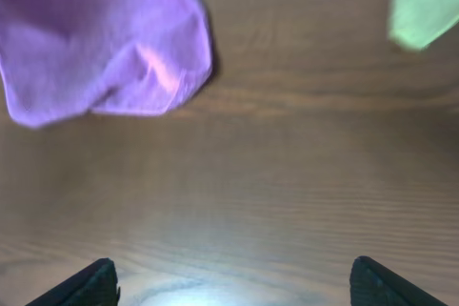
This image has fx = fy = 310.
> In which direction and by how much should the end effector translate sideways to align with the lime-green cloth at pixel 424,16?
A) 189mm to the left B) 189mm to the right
B
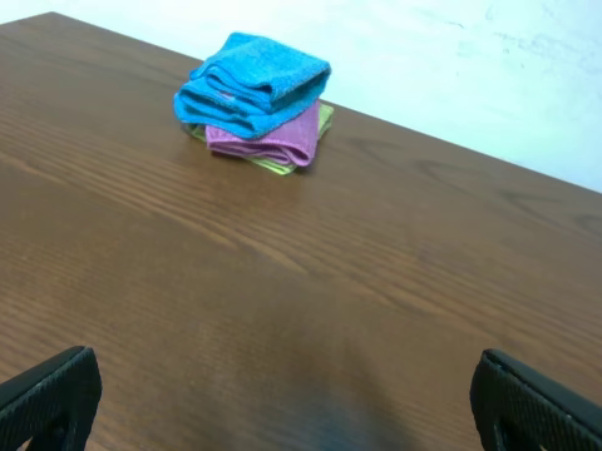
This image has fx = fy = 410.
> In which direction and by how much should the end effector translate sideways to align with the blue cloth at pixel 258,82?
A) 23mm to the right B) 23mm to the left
B
